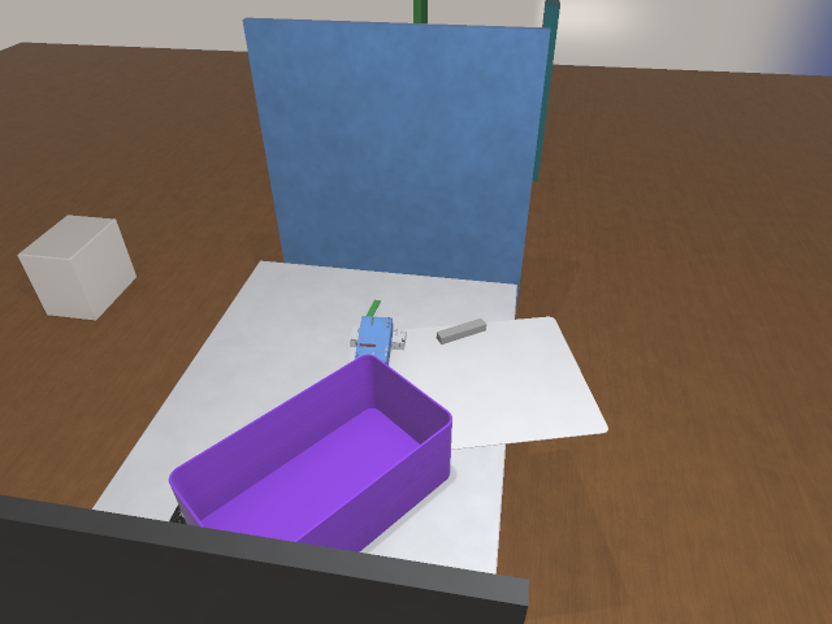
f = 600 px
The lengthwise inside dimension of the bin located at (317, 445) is 35.6 cm.
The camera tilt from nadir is 52 deg.
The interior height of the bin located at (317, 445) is 12.7 cm.
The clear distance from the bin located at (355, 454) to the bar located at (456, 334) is 21.0 cm.
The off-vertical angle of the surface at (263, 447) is 0 deg.
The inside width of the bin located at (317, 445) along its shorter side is 20.0 cm.
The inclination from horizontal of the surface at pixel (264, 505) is 0 deg.
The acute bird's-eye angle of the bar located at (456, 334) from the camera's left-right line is 25 deg.
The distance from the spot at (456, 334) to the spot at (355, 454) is 34.4 cm.
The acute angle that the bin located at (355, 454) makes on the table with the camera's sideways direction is 43 deg.
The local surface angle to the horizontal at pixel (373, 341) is 17 deg.
